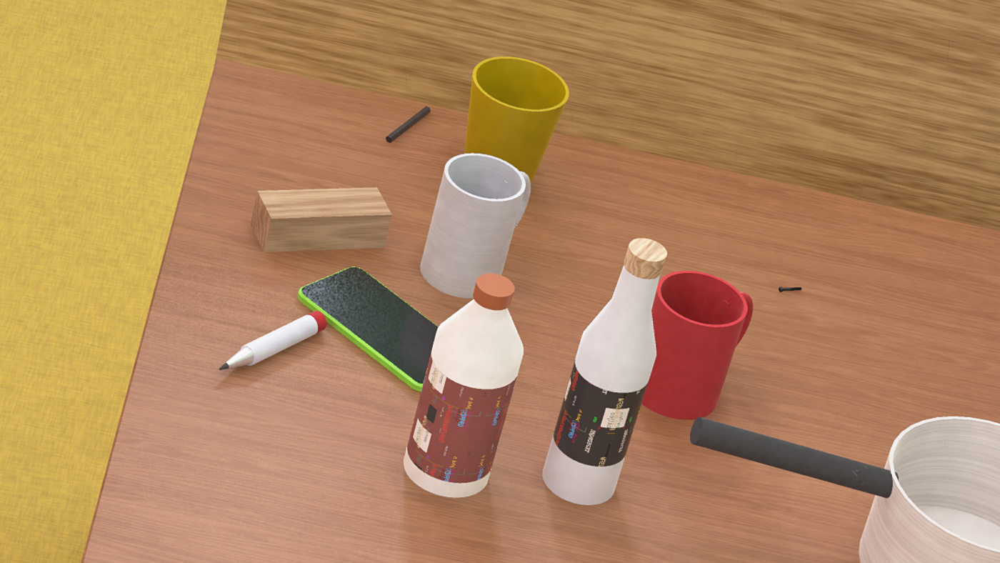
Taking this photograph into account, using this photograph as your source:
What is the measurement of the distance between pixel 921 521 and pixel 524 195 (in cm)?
50.3

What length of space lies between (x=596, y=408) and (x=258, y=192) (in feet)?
1.36

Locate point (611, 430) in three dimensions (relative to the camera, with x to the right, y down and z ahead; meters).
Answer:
(0.088, 0.117, 2.486)

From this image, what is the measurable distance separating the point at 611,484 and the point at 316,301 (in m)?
0.31

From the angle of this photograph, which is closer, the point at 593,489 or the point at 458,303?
the point at 593,489

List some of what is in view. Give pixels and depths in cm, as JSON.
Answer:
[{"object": "phone", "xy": [375, 321], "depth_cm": 265.3}, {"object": "cup", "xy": [513, 111], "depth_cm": 278.7}]

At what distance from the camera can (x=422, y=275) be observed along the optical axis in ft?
8.98

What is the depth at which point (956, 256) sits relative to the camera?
9.685ft

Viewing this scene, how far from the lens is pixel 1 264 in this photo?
3915 mm

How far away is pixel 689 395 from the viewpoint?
263.5 centimetres

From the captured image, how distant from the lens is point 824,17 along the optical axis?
125.36 inches

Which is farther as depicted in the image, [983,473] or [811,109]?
[811,109]

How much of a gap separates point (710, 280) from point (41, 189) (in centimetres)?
160.6

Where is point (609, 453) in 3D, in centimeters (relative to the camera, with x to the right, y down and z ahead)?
(8.6, 13.5, 250.0)

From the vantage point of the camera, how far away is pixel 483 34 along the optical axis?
322.0cm

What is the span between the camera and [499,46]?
127.03 inches

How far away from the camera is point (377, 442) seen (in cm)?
253.5

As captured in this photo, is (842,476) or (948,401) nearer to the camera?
(842,476)
